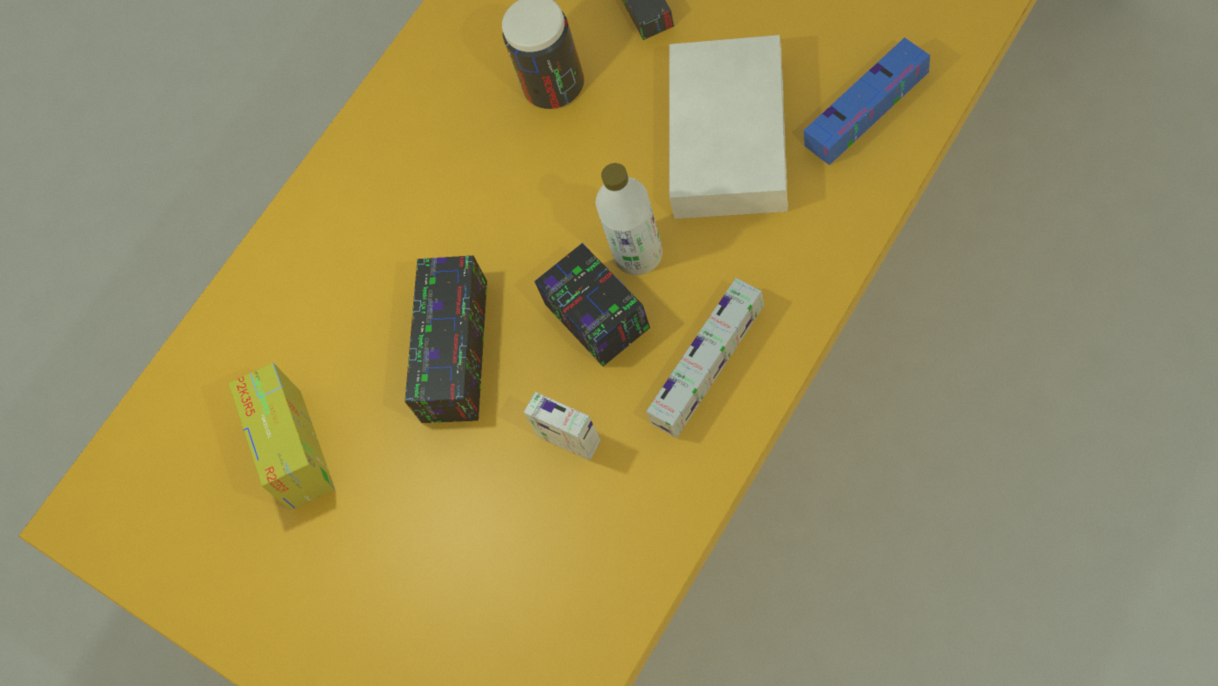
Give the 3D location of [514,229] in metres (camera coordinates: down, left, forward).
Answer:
(-0.149, 0.124, 1.807)

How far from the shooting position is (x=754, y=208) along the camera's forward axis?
1.75 m

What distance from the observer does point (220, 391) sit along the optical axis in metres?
1.78

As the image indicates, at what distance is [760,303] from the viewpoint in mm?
1685

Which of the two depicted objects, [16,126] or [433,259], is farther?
[16,126]

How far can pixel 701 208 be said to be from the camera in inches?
68.84

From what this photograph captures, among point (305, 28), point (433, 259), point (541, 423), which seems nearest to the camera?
point (541, 423)

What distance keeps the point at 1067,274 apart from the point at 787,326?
845 mm

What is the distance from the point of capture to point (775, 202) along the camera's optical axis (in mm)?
1731

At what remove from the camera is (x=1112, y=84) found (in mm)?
2454

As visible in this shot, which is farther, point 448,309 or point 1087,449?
point 1087,449

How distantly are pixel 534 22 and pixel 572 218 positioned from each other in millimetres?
254

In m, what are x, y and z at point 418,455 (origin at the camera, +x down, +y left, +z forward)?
(0.138, 0.234, 1.695)

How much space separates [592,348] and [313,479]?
1.209ft

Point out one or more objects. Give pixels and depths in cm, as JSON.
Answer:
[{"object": "box", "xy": [562, 426], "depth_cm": 159.0}]

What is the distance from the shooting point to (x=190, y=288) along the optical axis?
259.4 centimetres

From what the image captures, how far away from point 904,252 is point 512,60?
0.89 metres

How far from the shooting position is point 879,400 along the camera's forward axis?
2281mm
